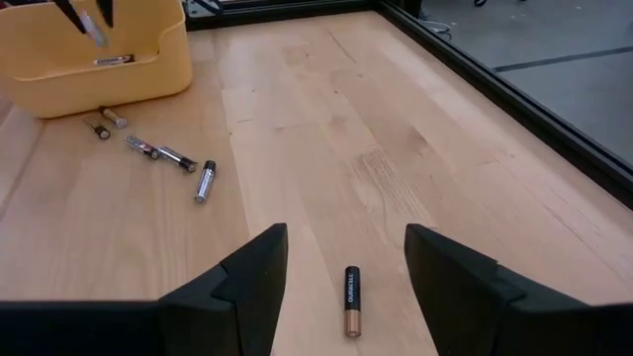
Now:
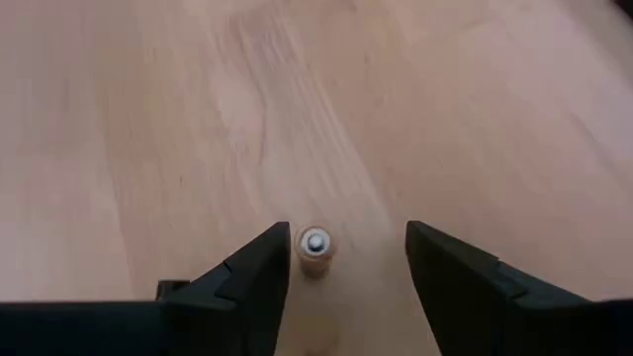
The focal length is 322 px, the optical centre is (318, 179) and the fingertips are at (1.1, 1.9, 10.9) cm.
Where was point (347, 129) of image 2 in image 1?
[426, 208]
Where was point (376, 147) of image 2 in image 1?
[442, 218]
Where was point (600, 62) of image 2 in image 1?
[566, 187]
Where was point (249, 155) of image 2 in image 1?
[378, 218]
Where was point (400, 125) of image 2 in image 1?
[453, 209]
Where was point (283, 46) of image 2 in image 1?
[387, 170]
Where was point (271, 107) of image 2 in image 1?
[386, 196]
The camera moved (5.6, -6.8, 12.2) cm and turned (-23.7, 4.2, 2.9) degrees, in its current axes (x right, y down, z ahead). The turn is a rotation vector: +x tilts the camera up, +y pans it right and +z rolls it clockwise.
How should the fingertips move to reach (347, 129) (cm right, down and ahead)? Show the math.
In image 1: (426, 208)
Lens distortion: small
With the camera's turn undone = (426, 208) rotated by (23.7, -4.2, -2.9) degrees = (403, 67)
Disparity in y = 67 - 129 = -62 px
Pixels from centre = 67 - 179 = -112 px
Depth = (focal length × move down - pixels from centre × move ahead) / disparity = (322 × (-6.8) - (-112) × 12.2) / (-62) = (-2189.6 - (-1366.4)) / (-62) = -823.2 / (-62) = 13.3 cm
Right of the camera = (x - centre x) × depth / focal length = (347 - 318) × 13.3 / 322 = 1.2 cm
Down from the camera = (y - centre y) × depth / focal length = (129 - 179) × 13.3 / 322 = -2.1 cm
Offset = (right, down, depth) - fingertips = (1.2, -2.1, 13.3) - (1.1, 1.9, 10.9) = (0.1, -4.0, 2.4) cm
Between the fingers? no
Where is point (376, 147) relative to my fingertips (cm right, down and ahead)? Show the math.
In image 1: (442, 218)
Lens distortion: small
With the camera's turn undone = (442, 218) rotated by (23.7, -4.2, -2.9) degrees = (418, 77)
Disparity in y = 77 - 147 = -70 px
Pixels from centre = 77 - 179 = -102 px
Depth = (focal length × move down - pixels from centre × move ahead) / disparity = (322 × (-6.8) - (-102) × 12.2) / (-70) = (-2189.6 - (-1244.4)) / (-70) = -945.2 / (-70) = 13.5 cm
Right of the camera = (x - centre x) × depth / focal length = (376 - 318) × 13.5 / 322 = 2.4 cm
Down from the camera = (y - centre y) × depth / focal length = (147 - 179) × 13.5 / 322 = -1.3 cm
Offset = (right, down, depth) - fingertips = (2.4, -1.3, 13.5) - (1.1, 1.9, 10.9) = (1.3, -3.2, 2.6) cm
Between the fingers? no
